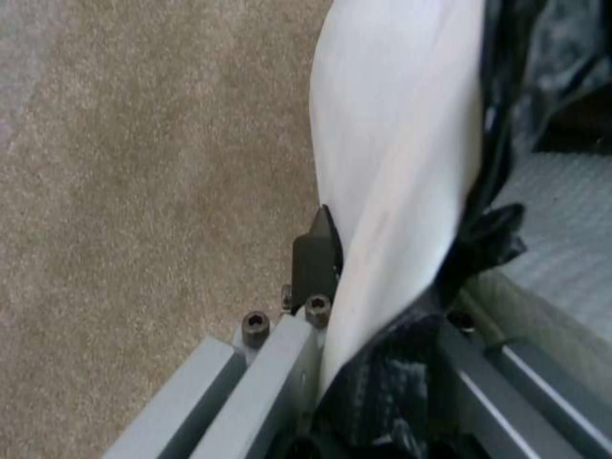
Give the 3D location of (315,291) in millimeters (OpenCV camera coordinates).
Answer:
(3, 16, 107)

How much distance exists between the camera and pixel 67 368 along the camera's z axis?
0.256m

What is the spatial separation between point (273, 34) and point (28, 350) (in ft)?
1.002

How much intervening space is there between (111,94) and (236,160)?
11.8cm

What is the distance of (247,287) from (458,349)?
0.785ft

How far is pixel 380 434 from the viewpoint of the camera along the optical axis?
0.076 meters

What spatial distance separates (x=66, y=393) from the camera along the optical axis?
25.5cm

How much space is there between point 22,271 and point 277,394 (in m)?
0.290

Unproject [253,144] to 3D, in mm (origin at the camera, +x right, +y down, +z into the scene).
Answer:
(-52, -62, 311)

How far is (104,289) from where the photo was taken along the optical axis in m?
0.268

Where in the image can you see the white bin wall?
(396,159)

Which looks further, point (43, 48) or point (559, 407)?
point (43, 48)

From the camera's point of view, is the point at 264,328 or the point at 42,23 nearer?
the point at 264,328

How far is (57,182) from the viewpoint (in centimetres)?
26.3

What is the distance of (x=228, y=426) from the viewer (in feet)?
0.209

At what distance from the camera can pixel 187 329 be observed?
0.928ft

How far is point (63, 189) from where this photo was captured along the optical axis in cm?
26.4

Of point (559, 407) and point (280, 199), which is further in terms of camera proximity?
point (280, 199)
